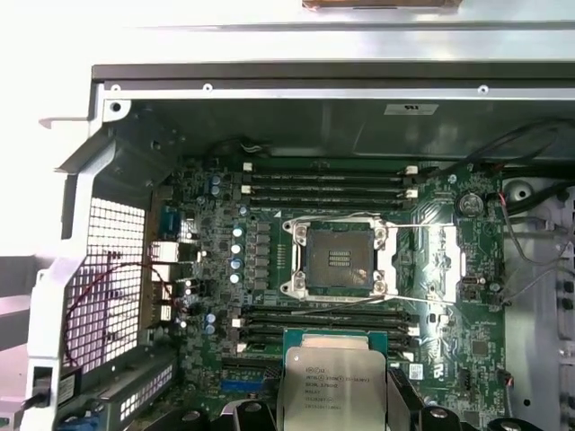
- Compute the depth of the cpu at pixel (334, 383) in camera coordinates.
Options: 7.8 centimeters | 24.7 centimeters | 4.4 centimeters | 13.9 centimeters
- 13.9 centimeters
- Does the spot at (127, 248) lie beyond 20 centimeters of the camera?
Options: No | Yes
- Yes
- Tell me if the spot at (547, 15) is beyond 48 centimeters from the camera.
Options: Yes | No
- No
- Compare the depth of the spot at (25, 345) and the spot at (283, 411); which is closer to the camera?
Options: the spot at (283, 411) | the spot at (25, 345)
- the spot at (283, 411)
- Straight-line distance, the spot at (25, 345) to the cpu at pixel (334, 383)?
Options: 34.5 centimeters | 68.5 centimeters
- 34.5 centimeters
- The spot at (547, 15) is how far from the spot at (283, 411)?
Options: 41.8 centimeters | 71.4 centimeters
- 41.8 centimeters
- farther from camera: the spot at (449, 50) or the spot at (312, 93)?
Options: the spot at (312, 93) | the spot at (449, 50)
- the spot at (449, 50)
